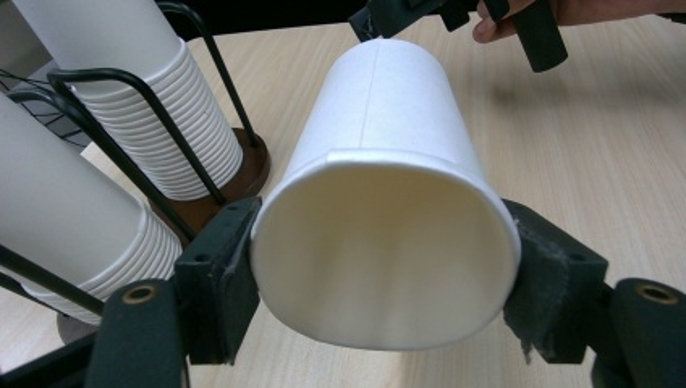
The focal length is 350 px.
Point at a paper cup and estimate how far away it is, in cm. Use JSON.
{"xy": [384, 262], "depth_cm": 8.1}
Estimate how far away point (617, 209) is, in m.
0.221
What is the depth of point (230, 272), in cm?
7.1
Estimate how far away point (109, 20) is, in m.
0.184
